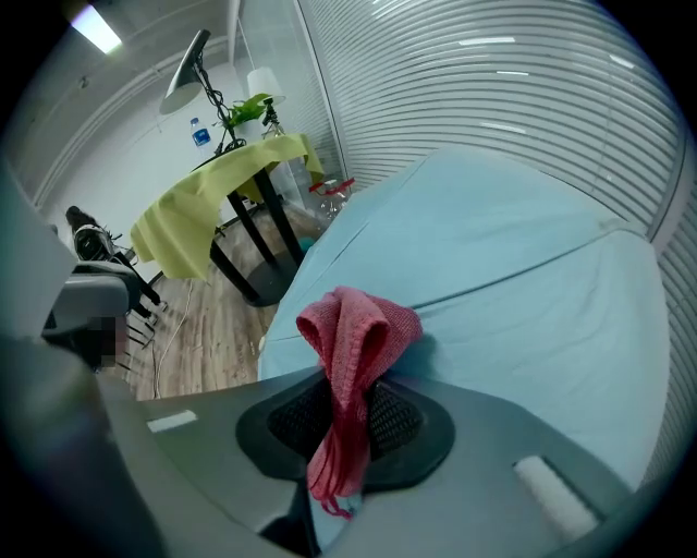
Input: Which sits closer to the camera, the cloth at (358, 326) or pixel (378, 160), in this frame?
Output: The cloth at (358, 326) is closer.
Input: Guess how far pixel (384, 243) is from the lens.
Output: The camera is 17.4 centimeters from pixel (384, 243).
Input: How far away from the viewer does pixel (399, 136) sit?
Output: It's 46.2 centimeters away.
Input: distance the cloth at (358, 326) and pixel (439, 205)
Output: 15.0 centimeters or so.
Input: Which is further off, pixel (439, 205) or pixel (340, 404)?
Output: Pixel (439, 205) is deeper.
